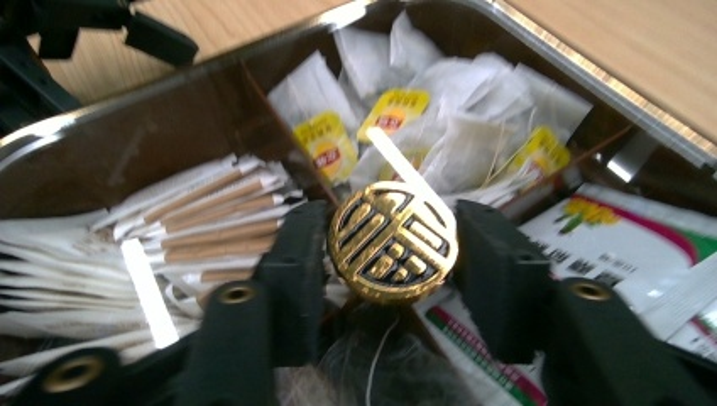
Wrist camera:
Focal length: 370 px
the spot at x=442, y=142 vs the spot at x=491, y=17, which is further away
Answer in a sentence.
The spot at x=491, y=17 sits farther back.
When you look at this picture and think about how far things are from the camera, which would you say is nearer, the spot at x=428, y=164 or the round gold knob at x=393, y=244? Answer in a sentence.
The round gold knob at x=393, y=244 is closer to the camera.
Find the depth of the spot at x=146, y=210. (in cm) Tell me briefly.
Looks like 15.1 cm.
